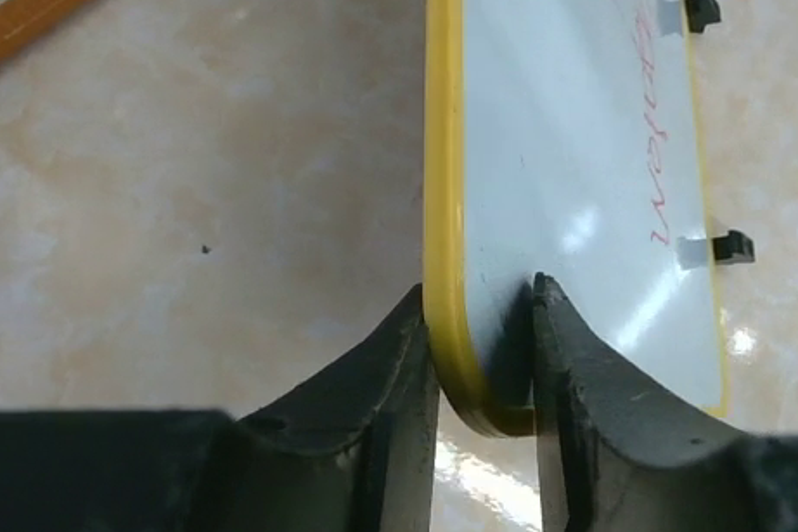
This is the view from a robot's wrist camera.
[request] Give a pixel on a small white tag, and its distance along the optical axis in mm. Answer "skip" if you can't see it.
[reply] skip
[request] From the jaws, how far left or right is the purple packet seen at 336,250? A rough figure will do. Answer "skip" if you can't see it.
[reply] skip
[request] Where in the image can you see the whiteboard? Answer "skip" if you can't see it.
[reply] 558,54
